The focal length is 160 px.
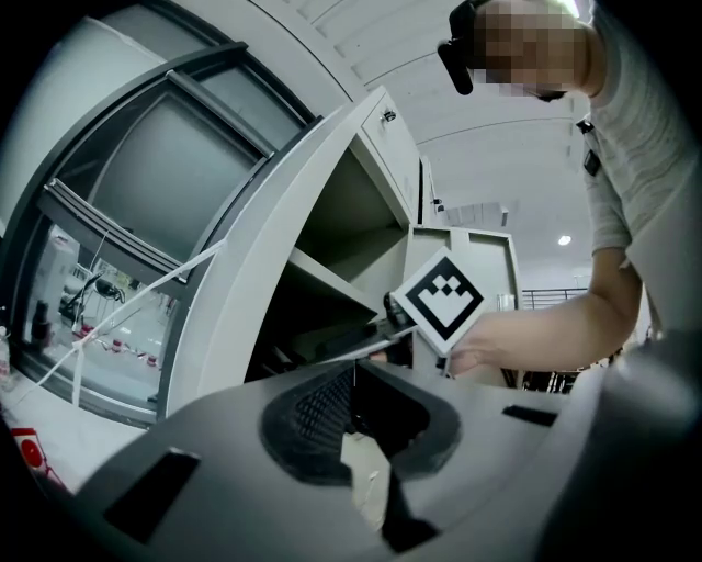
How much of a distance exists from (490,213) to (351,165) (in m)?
3.173

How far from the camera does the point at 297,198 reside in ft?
0.409

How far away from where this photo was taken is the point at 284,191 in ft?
0.388

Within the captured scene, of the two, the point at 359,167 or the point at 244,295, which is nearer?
the point at 244,295

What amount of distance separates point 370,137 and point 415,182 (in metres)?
0.235

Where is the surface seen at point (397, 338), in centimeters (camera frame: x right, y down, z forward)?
(3.9, 4.9, 13.5)

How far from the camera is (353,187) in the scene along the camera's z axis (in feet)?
0.992

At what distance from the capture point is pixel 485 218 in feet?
7.686

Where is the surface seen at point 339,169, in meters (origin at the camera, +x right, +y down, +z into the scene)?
(-0.022, -0.206, 0.268)

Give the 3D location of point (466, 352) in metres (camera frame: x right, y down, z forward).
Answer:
(0.118, 0.073, 0.142)

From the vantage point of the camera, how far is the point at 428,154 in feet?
3.882

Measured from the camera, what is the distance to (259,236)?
3.96 inches

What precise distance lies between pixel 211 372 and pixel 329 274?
174mm

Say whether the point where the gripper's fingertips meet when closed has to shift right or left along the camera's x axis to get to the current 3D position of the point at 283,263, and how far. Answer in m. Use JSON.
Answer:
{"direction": "left", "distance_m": 0.058}

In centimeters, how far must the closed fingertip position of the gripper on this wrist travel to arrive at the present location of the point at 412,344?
4.7

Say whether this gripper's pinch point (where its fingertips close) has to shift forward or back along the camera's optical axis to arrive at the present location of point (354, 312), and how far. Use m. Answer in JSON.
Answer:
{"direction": "forward", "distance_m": 0.248}

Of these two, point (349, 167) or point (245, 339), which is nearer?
point (245, 339)

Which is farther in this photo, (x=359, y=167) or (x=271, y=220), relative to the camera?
(x=359, y=167)

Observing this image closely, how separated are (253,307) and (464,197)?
1837mm

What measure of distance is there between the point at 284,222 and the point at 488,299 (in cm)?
18.2

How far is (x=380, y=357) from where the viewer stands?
0.149m

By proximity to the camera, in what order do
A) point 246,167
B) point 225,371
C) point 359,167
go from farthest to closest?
point 246,167 → point 359,167 → point 225,371

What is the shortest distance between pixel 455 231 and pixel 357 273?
0.245 m

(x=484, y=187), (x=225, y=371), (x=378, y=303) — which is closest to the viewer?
(x=225, y=371)

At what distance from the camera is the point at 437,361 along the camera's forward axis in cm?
12.3

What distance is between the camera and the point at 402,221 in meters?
0.344

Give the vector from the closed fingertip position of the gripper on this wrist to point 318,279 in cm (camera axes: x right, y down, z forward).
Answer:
(-5.1, -5.7, 10.2)
